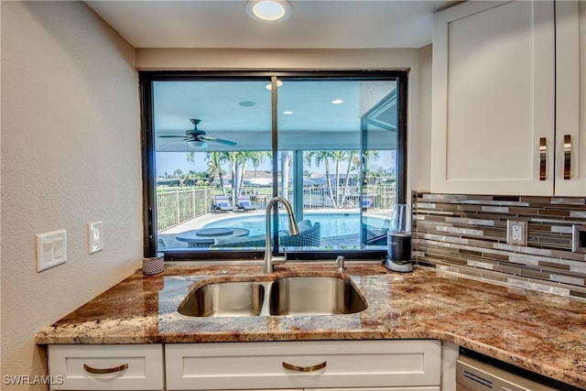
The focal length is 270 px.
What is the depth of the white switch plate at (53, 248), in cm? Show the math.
Endpoints: (50, 231), (50, 268)
Real size ≈ 12.7 cm
Apparent size = 268 - 231 = 37 px
Distance from the camera = focal length · real size / apparent size = 270 · 12.7 / 37 = 92.7 cm
